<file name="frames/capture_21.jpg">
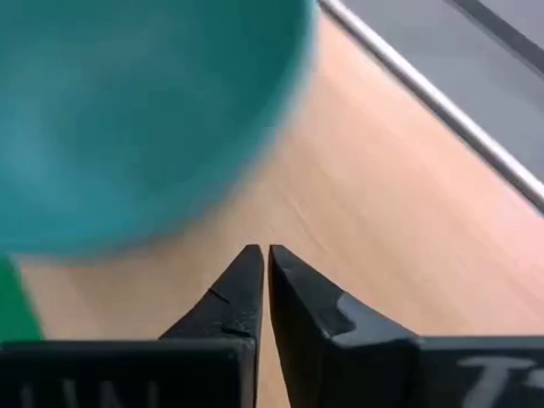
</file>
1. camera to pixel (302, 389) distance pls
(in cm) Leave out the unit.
7.6
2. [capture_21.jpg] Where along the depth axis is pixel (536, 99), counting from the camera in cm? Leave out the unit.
116.2
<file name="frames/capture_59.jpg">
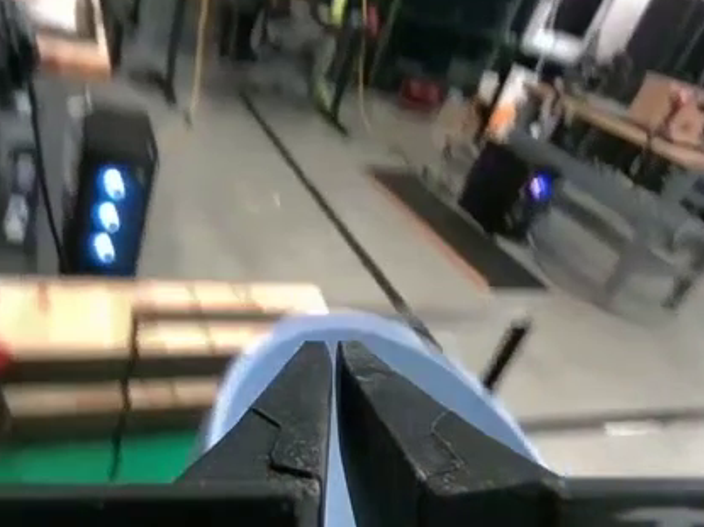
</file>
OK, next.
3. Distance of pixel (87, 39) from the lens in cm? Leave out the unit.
114.0
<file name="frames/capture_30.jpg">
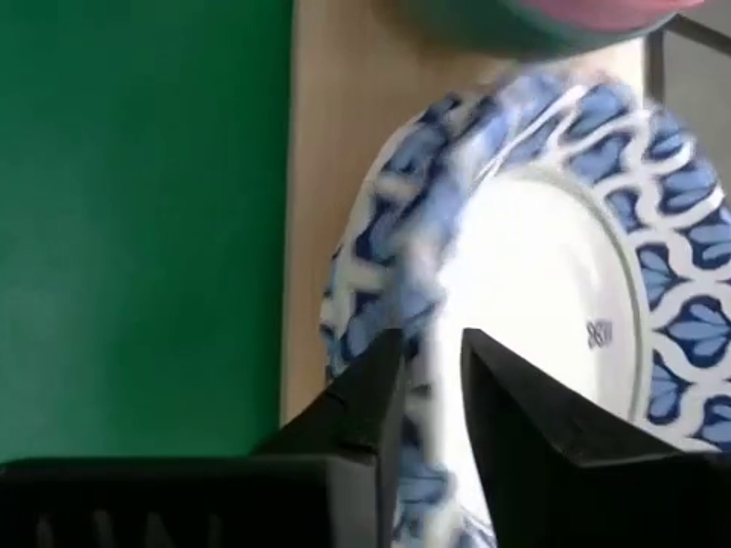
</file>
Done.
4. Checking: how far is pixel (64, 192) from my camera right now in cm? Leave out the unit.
19.7
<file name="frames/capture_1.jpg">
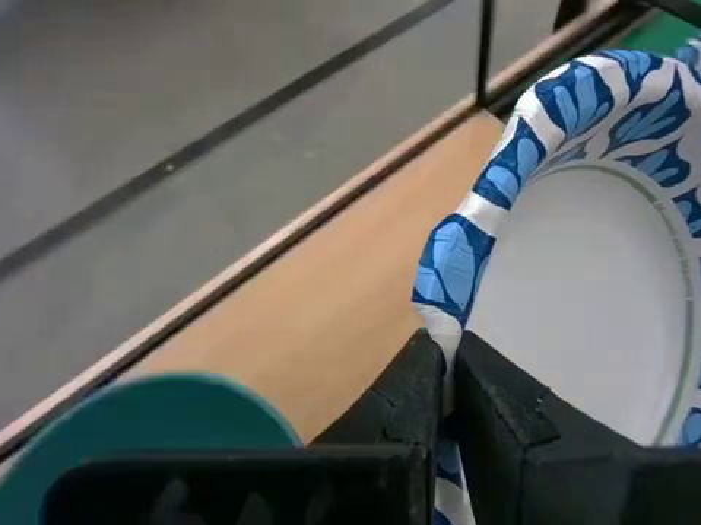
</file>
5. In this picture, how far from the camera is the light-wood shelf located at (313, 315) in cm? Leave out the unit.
31.1
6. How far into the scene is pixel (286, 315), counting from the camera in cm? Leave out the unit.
31.6
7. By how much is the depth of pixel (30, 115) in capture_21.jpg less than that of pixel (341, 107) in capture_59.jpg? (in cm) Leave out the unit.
457.0
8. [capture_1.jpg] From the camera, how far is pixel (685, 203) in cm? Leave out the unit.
15.3
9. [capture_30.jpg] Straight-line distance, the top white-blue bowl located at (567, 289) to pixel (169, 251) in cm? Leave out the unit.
16.1
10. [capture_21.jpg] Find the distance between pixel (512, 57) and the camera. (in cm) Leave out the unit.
122.2
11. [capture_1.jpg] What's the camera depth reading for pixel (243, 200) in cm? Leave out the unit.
142.2
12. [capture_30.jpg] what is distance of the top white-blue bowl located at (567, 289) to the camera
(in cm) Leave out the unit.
18.8
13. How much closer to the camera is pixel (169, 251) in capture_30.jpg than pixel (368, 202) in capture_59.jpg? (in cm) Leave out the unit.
290.2
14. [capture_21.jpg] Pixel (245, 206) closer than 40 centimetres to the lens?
yes
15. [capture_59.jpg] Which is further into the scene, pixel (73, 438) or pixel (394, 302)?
pixel (394, 302)
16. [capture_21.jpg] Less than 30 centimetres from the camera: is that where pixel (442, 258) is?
yes
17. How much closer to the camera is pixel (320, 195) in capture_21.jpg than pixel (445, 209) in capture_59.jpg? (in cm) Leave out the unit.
322.7
